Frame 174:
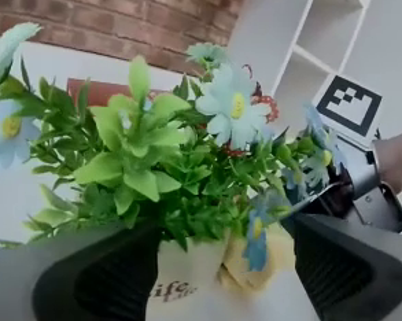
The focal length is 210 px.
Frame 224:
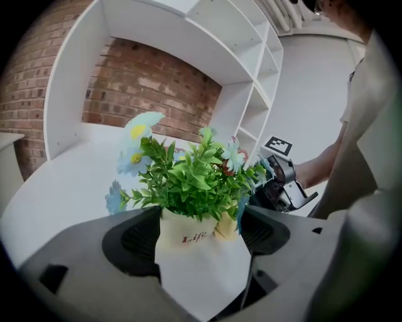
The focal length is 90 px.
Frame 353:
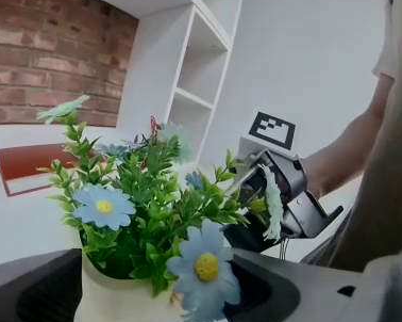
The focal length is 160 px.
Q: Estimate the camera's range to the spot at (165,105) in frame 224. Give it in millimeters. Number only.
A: 489
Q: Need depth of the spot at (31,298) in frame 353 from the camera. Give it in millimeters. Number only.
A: 26
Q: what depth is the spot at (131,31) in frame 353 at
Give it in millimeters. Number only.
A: 518
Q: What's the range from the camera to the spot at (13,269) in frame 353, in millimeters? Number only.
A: 29
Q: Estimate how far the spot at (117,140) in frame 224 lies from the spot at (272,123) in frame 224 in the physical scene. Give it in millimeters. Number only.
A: 1209
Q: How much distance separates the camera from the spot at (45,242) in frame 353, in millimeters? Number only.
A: 125
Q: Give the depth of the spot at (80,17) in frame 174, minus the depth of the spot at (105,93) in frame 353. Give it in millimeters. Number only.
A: -122
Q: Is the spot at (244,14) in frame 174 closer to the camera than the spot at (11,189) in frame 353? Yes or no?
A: No.
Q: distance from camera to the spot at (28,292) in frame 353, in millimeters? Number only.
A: 26
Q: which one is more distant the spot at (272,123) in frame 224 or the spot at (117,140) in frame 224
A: spot at (272,123) in frame 224
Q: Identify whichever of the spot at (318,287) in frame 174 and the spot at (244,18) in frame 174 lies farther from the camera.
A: spot at (244,18) in frame 174
